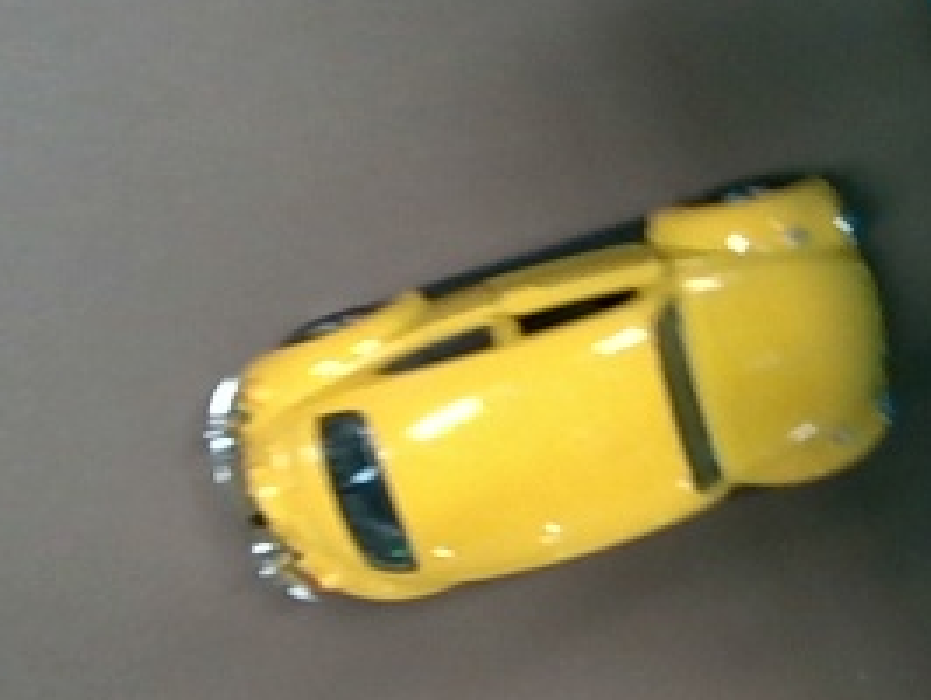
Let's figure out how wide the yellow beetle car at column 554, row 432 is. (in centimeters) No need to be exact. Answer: Maybe 5 centimeters.
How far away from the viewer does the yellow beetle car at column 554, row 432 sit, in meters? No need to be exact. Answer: I'd say 0.20 meters.
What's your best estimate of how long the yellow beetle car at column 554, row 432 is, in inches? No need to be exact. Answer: Looks like 4 inches.
